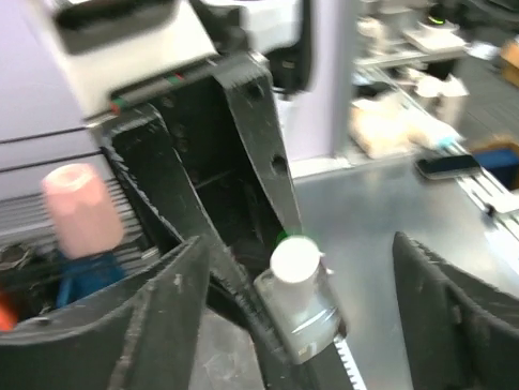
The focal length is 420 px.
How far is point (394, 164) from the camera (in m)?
0.964
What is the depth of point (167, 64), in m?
0.171
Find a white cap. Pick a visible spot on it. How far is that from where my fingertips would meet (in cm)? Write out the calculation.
Where the fingertips would meet: at (301, 242), depth: about 14.9 cm
White cap: at (295, 257), depth: about 14.3 cm
Ahead = object depth - fingertip depth = 14.3 - 14.9 = -0.6 cm
Right of the fingertips: about -0.2 cm
Down from the fingertips: about 0.4 cm
Distance = sqrt(ahead^2 + right^2 + down^2) = sqrt((-0.6)^2 + (-0.2)^2 + 0.4^2) = 0.7 cm
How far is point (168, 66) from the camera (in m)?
0.171
